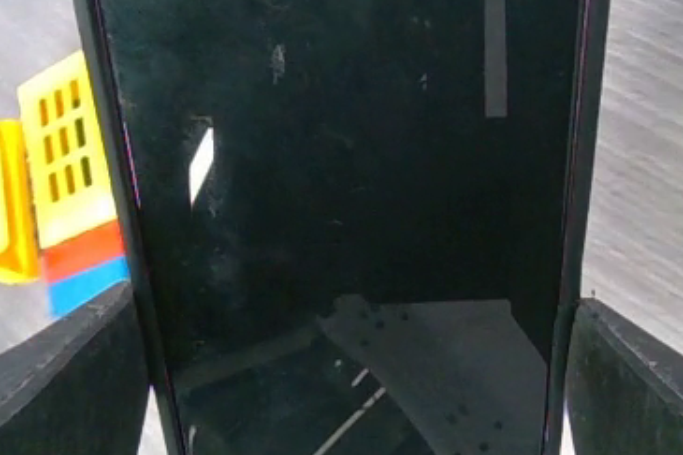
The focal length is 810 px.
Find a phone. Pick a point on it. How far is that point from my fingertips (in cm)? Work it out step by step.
Where the fingertips would meet: pixel (358, 309), depth ≈ 14.9 cm
Phone: pixel (345, 17), depth ≈ 11.1 cm
Forward = object depth - fingertip depth = 11.1 - 14.9 = -3.8 cm
Right of the fingertips ≈ -0.1 cm
Down from the fingertips ≈ -4.4 cm
Total distance = √(forward² + right² + down²) = √((-3.8)² + (-0.1)² + (-4.4)²) = 5.8 cm
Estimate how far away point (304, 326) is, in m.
0.132
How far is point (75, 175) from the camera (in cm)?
43.1
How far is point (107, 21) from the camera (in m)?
0.112
